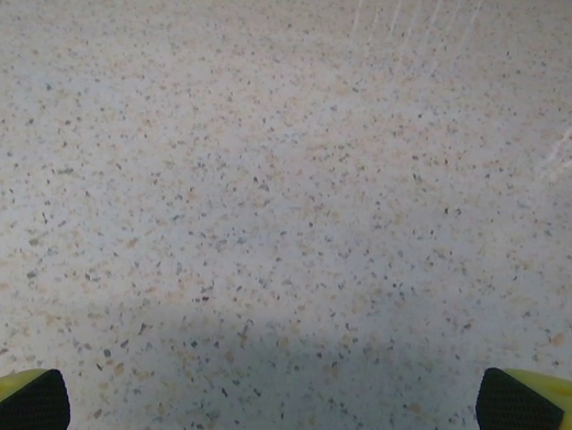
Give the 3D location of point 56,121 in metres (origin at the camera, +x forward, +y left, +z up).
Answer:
(0.236, 0.129, 0.052)

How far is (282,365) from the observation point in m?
0.166

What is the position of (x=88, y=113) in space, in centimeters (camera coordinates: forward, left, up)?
(24.3, 11.3, 5.8)

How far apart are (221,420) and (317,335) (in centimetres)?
5.0

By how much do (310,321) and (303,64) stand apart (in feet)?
0.614

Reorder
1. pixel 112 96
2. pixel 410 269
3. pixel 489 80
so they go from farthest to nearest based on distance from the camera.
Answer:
pixel 489 80
pixel 112 96
pixel 410 269

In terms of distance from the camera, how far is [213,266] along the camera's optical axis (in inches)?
7.49

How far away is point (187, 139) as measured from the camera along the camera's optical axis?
0.781 ft

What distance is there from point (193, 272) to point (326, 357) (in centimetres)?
6.7

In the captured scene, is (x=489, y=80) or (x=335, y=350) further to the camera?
(x=489, y=80)

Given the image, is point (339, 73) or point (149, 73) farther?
point (339, 73)

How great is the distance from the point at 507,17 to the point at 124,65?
1.034 feet

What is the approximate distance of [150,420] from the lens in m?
0.148

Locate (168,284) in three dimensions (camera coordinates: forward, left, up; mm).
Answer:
(182, 51, -30)

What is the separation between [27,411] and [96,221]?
0.436ft

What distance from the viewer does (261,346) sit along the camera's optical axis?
17.0 centimetres

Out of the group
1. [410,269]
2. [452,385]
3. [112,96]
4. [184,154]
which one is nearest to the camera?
[452,385]

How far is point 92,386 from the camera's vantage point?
0.152 meters

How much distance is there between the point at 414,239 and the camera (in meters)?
0.214

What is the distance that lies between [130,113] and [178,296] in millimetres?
123

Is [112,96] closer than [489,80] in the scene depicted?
Yes

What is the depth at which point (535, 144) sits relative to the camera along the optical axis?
27.0cm

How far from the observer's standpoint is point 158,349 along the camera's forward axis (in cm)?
16.4
